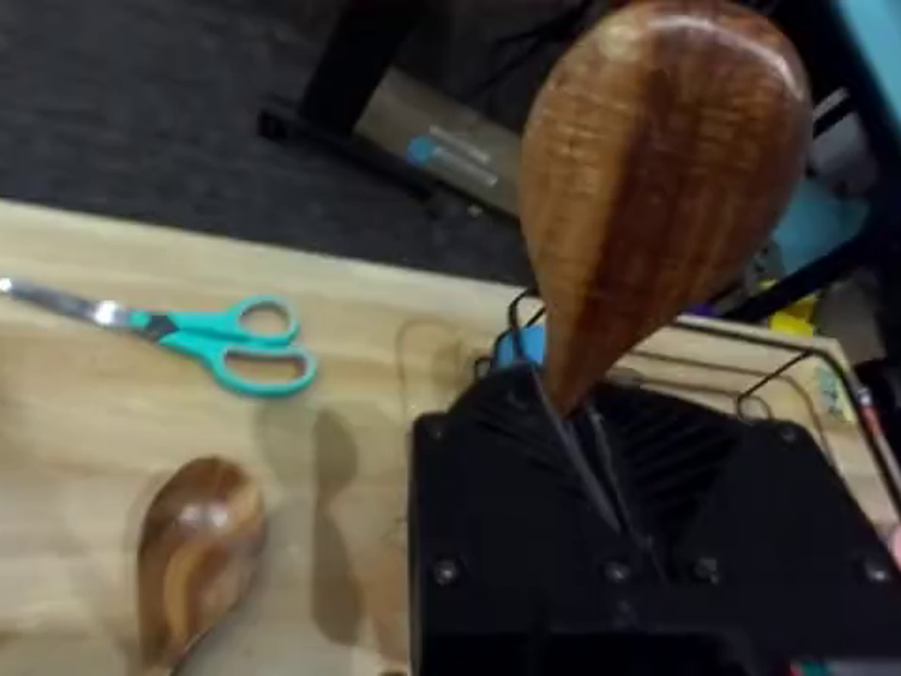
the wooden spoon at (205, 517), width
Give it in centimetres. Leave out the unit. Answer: 6.4
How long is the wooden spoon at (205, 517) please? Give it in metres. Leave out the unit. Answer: 0.097
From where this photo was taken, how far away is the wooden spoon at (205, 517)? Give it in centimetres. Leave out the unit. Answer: 40.0
